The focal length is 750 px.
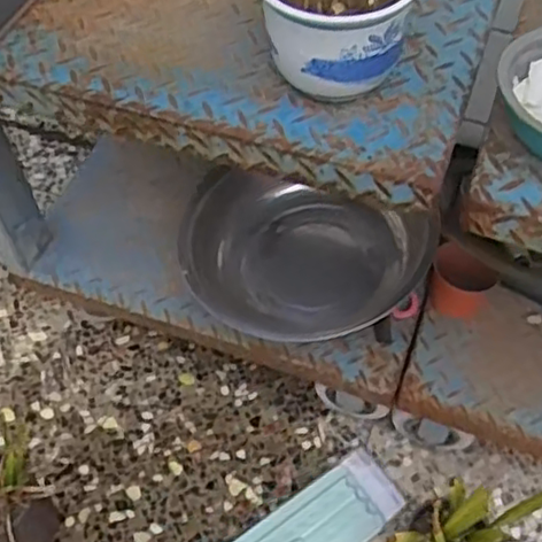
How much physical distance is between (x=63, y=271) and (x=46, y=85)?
487 mm

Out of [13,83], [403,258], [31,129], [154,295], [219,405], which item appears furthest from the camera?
[31,129]

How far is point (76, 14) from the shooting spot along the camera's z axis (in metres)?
0.84

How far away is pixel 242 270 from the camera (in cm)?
119.5

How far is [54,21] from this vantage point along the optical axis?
0.84m

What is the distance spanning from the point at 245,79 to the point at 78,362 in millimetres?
760

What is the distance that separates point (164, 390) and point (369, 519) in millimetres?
411

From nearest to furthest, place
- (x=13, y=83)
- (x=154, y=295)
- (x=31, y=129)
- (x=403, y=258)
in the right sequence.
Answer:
(x=13, y=83), (x=403, y=258), (x=154, y=295), (x=31, y=129)

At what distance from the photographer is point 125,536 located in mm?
1205

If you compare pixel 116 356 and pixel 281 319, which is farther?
pixel 116 356

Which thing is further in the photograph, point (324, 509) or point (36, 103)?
point (324, 509)

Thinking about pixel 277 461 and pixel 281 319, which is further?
pixel 277 461

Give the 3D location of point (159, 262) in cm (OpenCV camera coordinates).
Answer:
(-17.7, -1.4, 119.7)

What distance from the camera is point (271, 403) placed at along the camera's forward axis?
1318 mm

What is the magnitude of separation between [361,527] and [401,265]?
1.393ft

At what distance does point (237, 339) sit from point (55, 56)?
501mm

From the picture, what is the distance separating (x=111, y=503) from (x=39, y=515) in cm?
11.1

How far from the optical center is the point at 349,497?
119.9cm

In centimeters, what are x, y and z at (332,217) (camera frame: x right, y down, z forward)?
(10.3, -8.9, 124.2)

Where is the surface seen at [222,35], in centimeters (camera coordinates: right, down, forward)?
(-5.5, -26.6, 83.1)

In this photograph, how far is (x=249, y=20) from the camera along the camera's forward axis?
0.84 meters

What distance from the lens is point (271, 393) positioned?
132.6cm

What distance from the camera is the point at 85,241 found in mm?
1234
